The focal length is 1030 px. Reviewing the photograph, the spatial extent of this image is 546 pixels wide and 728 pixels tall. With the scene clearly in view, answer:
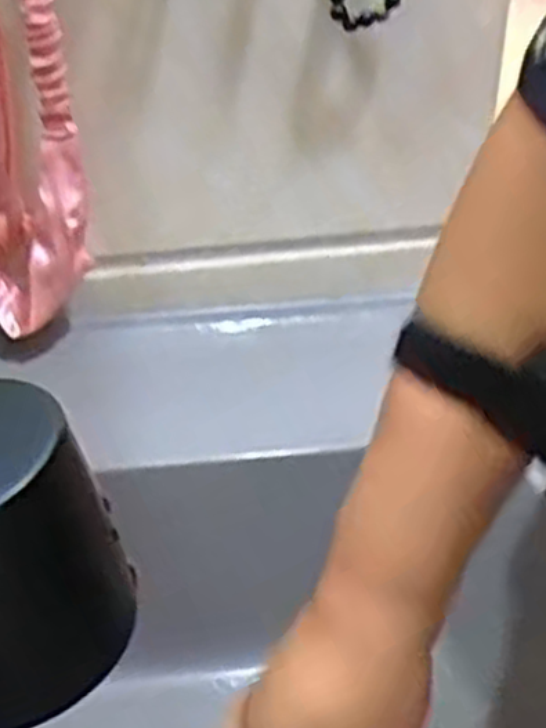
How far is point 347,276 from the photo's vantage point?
0.690m

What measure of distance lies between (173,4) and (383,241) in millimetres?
208

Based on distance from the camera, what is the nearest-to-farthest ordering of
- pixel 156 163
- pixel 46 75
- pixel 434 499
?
pixel 434 499 → pixel 46 75 → pixel 156 163

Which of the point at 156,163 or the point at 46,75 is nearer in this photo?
the point at 46,75

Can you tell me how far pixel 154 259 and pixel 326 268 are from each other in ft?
0.376

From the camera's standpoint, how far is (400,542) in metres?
0.382

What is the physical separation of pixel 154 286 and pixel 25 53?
0.173 meters

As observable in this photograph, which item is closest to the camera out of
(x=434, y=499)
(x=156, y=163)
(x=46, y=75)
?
(x=434, y=499)

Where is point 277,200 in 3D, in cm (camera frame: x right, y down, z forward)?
(0.2, -10.2, 65.3)

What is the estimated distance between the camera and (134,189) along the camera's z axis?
2.049 feet

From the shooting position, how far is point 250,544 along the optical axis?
54.8 cm

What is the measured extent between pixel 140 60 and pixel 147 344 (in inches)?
6.70

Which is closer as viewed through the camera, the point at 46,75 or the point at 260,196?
the point at 46,75

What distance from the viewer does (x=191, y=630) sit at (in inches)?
21.49

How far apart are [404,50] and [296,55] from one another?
0.062 m

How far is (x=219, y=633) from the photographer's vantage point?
550mm

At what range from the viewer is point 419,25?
0.602 meters

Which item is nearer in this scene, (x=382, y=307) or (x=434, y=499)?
(x=434, y=499)

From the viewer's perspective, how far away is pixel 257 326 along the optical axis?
0.654 meters

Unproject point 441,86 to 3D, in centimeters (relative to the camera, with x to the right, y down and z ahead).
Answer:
(9.9, -16.6, 63.4)

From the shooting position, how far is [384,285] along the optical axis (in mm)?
696

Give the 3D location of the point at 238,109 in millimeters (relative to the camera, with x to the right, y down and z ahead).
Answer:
(-21, -151, 619)

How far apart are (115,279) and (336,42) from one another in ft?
0.643
